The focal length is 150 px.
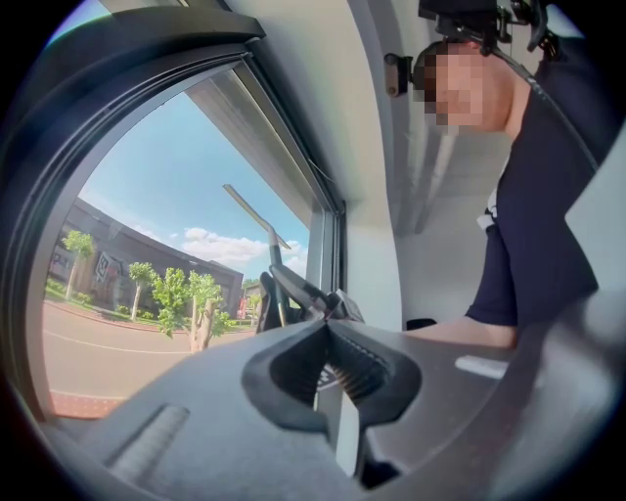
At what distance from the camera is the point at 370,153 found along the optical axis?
0.565 metres

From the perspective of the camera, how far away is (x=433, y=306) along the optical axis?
1.222 m

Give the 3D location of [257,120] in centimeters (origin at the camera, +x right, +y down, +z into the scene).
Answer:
(-20.2, -44.3, 38.8)

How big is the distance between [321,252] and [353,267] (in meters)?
0.177

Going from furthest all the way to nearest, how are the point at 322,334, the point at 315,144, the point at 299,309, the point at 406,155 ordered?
the point at 406,155, the point at 315,144, the point at 299,309, the point at 322,334

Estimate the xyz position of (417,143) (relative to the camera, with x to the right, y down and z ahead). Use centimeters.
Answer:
(57.3, -61.2, 63.6)

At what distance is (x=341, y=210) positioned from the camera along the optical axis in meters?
0.824

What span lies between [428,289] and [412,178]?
1128mm

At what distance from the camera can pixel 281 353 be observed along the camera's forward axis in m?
0.062

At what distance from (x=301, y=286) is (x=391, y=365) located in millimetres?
166

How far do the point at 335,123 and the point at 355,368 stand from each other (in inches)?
26.80

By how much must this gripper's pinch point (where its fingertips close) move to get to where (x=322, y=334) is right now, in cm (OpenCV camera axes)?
(-0.4, 0.5, -1.6)

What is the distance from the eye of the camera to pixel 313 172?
540 mm

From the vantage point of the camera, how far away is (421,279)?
4.511 feet

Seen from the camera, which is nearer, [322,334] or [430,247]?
[322,334]

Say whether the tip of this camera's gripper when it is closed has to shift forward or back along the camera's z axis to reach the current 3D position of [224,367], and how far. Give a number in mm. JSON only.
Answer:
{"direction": "back", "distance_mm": 63}

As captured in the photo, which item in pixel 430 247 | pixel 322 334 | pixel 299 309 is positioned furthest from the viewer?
pixel 430 247

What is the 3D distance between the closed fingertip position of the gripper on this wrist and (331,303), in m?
0.106

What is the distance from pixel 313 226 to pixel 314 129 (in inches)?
19.12

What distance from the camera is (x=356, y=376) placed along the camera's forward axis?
0.072 m

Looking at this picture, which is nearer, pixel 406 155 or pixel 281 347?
pixel 281 347

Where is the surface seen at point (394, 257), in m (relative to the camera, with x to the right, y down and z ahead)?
(0.367, 0.036, 0.651)

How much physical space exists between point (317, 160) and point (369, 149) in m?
0.244

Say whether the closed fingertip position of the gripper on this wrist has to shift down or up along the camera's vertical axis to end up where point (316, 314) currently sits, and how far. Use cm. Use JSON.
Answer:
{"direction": "down", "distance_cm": 3.5}

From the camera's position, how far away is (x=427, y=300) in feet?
4.159

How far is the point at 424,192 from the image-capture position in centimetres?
97.4

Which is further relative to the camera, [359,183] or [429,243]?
[429,243]
